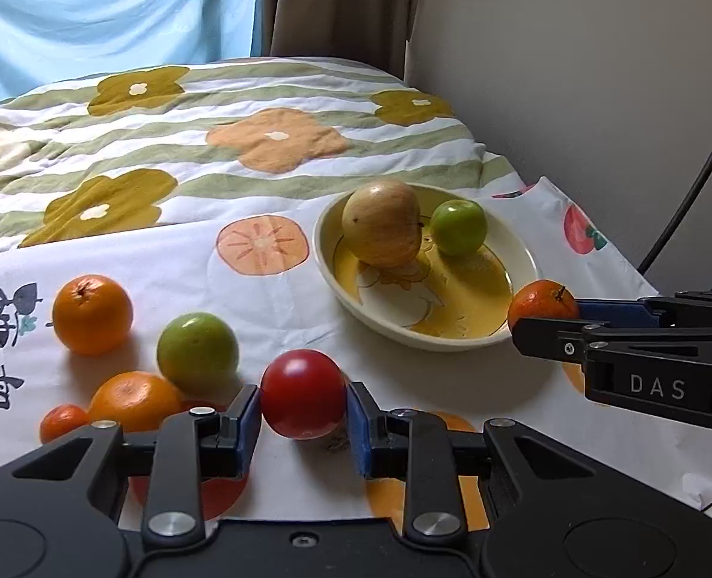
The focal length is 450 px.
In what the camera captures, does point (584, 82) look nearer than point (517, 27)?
Yes

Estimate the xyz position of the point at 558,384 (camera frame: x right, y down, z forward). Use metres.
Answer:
(0.166, 0.076, 0.333)

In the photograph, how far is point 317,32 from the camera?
1.36 m

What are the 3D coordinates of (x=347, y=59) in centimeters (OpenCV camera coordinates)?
(-1.1, -76.8, 136.7)

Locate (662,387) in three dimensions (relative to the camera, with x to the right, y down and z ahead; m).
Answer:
(0.093, 0.029, 0.109)

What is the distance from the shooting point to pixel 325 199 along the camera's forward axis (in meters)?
0.77

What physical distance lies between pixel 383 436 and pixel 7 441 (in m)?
0.27

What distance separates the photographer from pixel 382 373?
31.8cm

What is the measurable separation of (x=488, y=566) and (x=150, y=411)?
221 millimetres

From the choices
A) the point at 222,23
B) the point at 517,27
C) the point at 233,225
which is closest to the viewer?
the point at 233,225

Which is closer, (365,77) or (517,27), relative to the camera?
(517,27)

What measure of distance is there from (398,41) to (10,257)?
144.9cm

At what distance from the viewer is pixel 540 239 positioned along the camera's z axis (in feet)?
1.54

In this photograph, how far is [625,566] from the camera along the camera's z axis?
0.154 ft

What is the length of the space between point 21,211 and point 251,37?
3.682 feet

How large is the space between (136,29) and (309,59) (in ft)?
2.06

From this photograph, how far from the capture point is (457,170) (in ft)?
2.88

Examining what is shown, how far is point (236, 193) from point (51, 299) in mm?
463

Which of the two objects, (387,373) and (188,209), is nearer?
(387,373)

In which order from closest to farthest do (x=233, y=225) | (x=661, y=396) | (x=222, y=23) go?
(x=661, y=396), (x=233, y=225), (x=222, y=23)

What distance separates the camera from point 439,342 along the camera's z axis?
0.30m

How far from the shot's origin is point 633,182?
2.656 ft

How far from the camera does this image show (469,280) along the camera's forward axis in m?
0.39
